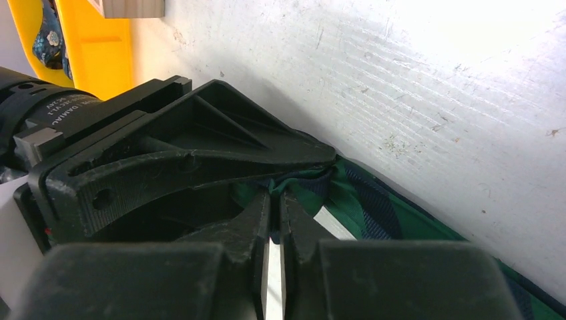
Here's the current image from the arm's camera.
What's the depth to the spot at pixel (48, 118)?
A) 20.7 cm B) 7.6 cm C) 34.1 cm D) 12.5 cm
D)
How far from the spot at pixel (45, 25) is the spot at pixel (473, 125)?
A) 65.8 cm B) 144.7 cm C) 97.5 cm
A)
I'd like the distance from the camera to the spot at pixel (100, 212).
A) 6.5 cm B) 4.4 cm C) 9.5 cm D) 3.0 cm
C)
How do the spot at pixel (45, 25) and the spot at pixel (473, 125) compare, which is closer to the camera?
A) the spot at pixel (45, 25) B) the spot at pixel (473, 125)
B)
Estimate the distance between the camera and the spot at pixel (414, 41).
A) 5.9 cm B) 23.0 cm C) 11.6 cm
C)
